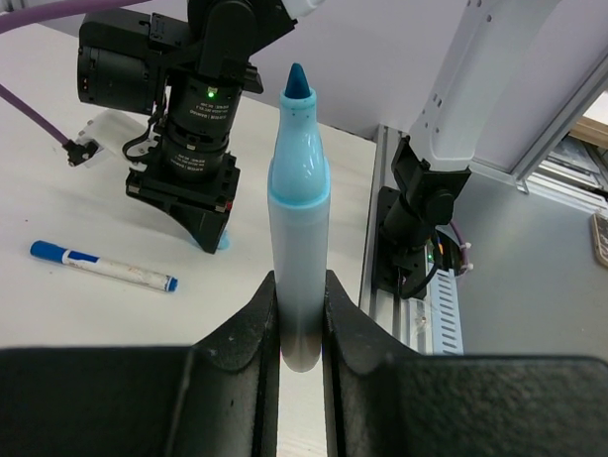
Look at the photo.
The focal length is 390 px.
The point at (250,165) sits 0.577 m from the camera.
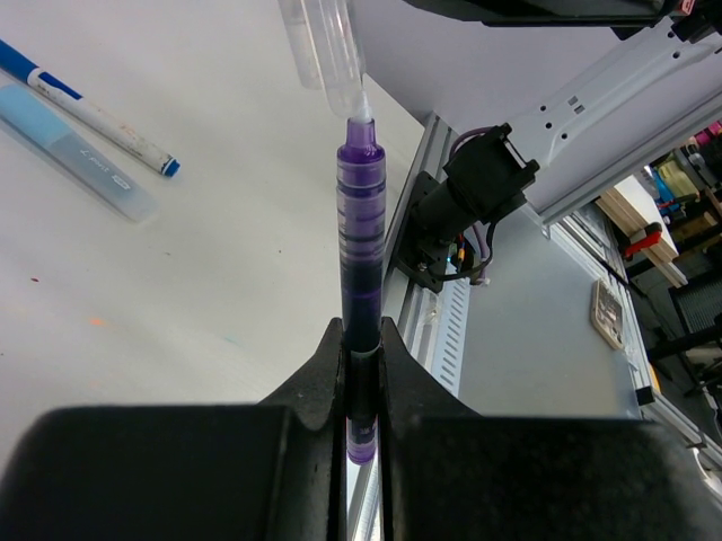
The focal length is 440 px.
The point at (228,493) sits 0.036 m from the camera.
